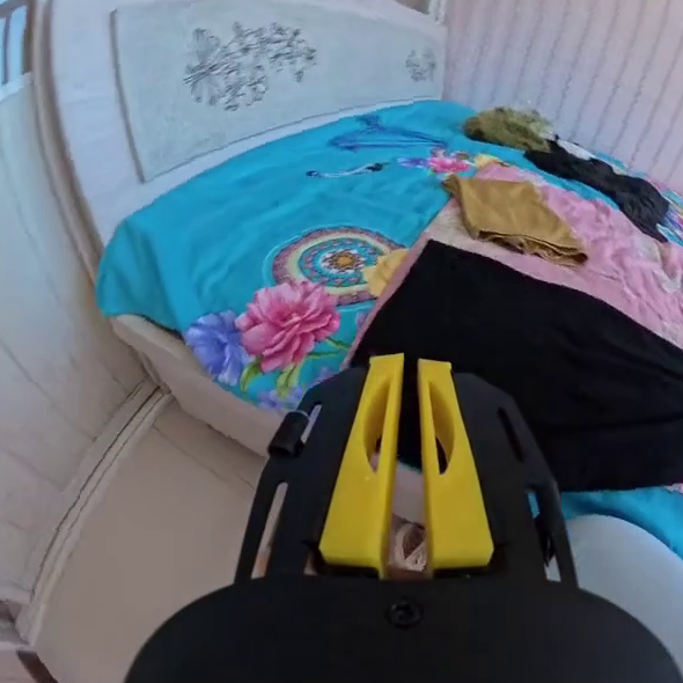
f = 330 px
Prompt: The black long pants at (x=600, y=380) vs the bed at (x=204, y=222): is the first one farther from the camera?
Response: no

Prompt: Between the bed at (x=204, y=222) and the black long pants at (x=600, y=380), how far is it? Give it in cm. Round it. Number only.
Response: 76

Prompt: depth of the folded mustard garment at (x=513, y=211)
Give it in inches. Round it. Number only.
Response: 27

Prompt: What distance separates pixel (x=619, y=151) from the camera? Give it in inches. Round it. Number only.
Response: 58

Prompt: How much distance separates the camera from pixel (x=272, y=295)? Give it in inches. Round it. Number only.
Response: 20

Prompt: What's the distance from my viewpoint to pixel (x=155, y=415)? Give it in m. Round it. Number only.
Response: 1.13

